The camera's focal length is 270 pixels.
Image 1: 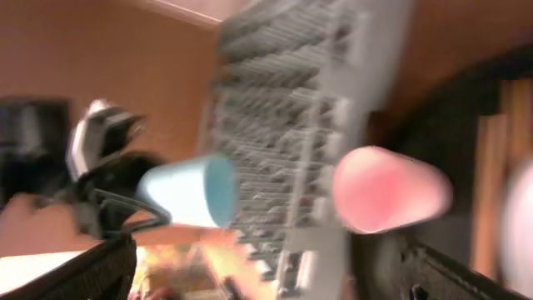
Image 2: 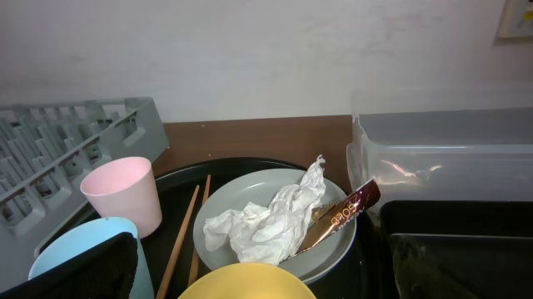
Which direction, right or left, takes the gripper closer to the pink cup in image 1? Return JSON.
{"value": "right"}
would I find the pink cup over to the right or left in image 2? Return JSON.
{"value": "left"}
